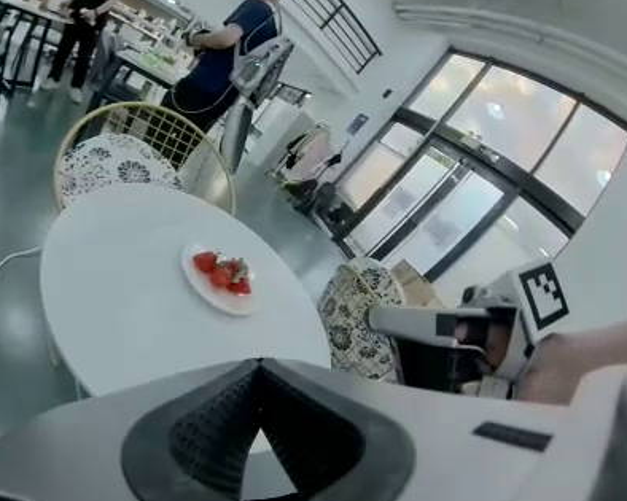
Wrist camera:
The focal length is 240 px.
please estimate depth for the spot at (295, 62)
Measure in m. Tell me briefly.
Depth: 4.27 metres.

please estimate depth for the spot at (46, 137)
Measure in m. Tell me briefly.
Depth: 0.91 metres.

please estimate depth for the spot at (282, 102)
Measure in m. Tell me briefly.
Depth: 5.22 metres.

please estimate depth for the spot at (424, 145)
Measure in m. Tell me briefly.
Depth: 3.86 metres.

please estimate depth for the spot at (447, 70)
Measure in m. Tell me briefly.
Depth: 3.87 metres.

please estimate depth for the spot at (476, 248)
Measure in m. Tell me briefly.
Depth: 3.11 metres.

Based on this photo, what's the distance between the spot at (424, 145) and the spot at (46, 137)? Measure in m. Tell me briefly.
4.82 metres

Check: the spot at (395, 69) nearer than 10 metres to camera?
yes

